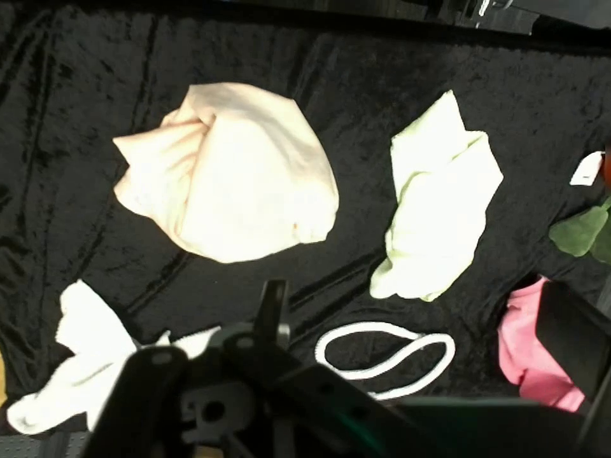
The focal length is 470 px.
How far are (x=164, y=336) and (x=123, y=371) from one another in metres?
0.61

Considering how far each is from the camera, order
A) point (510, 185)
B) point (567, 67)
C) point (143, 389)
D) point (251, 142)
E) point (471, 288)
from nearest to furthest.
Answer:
point (143, 389) < point (251, 142) < point (567, 67) < point (510, 185) < point (471, 288)

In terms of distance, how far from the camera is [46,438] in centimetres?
74.3

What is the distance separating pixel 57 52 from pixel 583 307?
53.0 cm

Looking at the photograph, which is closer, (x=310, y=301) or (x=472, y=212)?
(x=472, y=212)

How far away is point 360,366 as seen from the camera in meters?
0.77

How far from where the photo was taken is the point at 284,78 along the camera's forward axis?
530 mm

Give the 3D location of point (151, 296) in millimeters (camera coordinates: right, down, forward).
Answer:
(-209, 93, 646)

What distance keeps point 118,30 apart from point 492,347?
2.358 ft

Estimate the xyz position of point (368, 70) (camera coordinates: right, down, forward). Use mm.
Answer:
(74, -184, 538)

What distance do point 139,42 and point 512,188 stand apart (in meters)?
0.50

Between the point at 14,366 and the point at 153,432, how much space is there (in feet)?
2.32

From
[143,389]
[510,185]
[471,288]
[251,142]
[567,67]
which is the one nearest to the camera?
[143,389]

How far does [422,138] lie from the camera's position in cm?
55.8

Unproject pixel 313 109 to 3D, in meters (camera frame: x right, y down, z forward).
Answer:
(0.010, -0.141, 0.551)

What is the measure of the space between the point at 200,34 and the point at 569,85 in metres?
0.45

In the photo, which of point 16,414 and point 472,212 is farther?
point 16,414

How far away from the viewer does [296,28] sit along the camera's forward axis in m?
0.51

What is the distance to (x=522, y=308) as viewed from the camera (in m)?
0.73

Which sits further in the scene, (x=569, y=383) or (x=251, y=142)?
(x=569, y=383)

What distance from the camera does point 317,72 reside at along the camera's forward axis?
20.93 inches

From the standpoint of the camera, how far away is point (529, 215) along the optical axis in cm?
66.6

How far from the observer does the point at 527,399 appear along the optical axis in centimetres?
83.1
